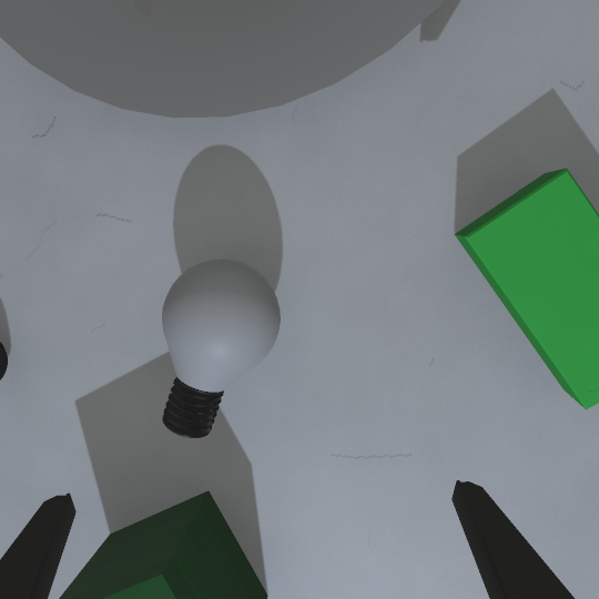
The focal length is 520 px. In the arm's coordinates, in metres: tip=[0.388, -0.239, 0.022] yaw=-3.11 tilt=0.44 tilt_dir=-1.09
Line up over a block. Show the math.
Block: pixel (570, 288)
Spot straight below the gripper: (310, 366)
Gap right in the picture ≈ 0.075 m
Gap up in the picture ≈ 0.030 m
Picture right, in the arm's axes = (cos(yaw), sin(yaw)) = (cos(-3.11), sin(-3.11)) = (-1.000, -0.032)
Picture up, in the arm's axes = (-sin(yaw), cos(yaw)) = (0.032, -1.000)
Move = gap right · picture right + gap up · picture up = 0.075 · (-1.000, -0.032) + 0.030 · (0.032, -1.000) = (-0.074, -0.032) m
Goal = tip + move = (0.388, -0.239) + (-0.074, -0.032) = (0.314, -0.271) m
Distance to move = √((-0.074)² + (-0.032)²) = 0.081 m
Lined up before the move (within 0.02 m)? 0.081 ≥ 0.02, so no
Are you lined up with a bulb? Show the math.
Bulb: pixel (214, 337)
Spot straight below the gripper: (310, 366)
Gap right in the picture ≈ -0.022 m
Gap up in the picture ≈ 0.019 m
Picture right, in the arm's axes = (cos(yaw), sin(yaw)) = (cos(-3.11), sin(-3.11)) = (-1.000, -0.032)
Picture up, in the arm's axes = (-sin(yaw), cos(yaw)) = (0.032, -1.000)
Move = gap right · picture right + gap up · picture up = -0.022 · (-1.000, -0.032) + 0.019 · (0.032, -1.000) = (0.023, -0.018) m
Goal = tip + move = (0.388, -0.239) + (0.023, -0.018) = (0.411, -0.257) m
Distance to move = √(0.023² + (-0.018)²) = 0.029 m
Lined up (within 0.02 m)? 0.029 ≥ 0.02, so no
